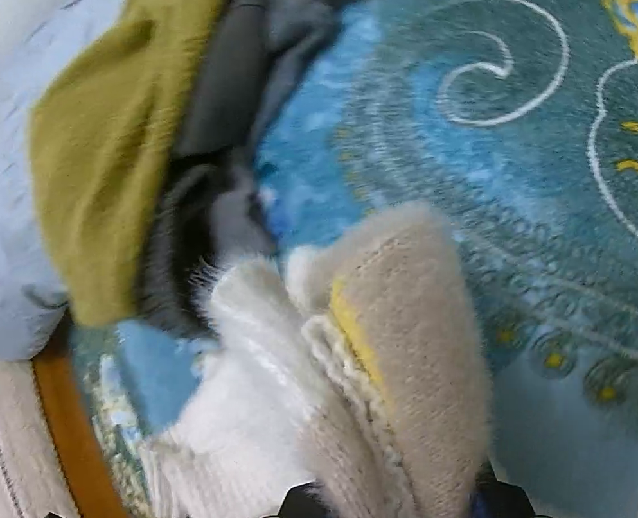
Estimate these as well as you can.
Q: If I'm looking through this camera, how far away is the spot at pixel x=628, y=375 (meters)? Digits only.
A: 0.127
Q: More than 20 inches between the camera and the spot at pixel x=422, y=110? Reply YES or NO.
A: NO
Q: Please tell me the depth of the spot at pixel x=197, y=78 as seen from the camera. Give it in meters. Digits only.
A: 0.262
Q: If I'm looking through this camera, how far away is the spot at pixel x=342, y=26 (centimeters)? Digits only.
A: 24.1
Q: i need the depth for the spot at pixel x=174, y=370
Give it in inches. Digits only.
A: 17.0
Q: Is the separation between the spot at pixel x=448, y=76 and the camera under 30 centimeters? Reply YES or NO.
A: YES
